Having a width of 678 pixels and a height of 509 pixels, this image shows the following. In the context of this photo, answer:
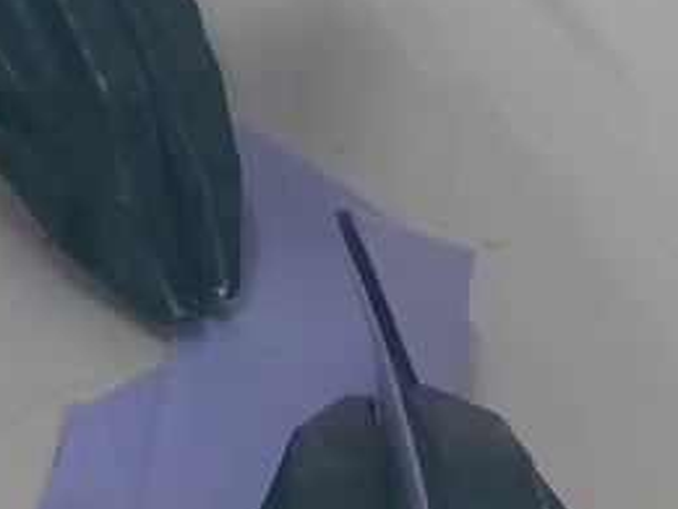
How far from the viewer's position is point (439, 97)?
0.181 m

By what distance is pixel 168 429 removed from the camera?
12.3cm

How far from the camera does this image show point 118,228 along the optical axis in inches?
5.14

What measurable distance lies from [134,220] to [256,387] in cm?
2.6

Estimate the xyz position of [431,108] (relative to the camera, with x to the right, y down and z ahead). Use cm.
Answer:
(1.6, -2.5, 17.8)

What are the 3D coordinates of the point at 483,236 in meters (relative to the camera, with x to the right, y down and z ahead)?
(0.021, -0.003, 0.153)

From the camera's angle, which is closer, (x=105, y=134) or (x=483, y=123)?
(x=105, y=134)

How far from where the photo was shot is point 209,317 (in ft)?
0.447

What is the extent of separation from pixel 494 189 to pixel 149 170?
5.9 centimetres

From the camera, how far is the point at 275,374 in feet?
0.421

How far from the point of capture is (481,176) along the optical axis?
0.165 meters

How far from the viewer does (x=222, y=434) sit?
0.121 metres

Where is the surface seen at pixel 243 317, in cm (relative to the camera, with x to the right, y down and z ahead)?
(-1.3, 0.8, 13.6)

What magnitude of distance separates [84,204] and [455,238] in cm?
5.4

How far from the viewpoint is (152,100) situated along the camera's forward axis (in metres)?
0.129

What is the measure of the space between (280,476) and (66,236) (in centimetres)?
6.7

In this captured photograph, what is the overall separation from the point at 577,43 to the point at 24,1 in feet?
0.371

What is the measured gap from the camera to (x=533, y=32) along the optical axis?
20.2 centimetres

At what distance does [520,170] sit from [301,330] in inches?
2.12
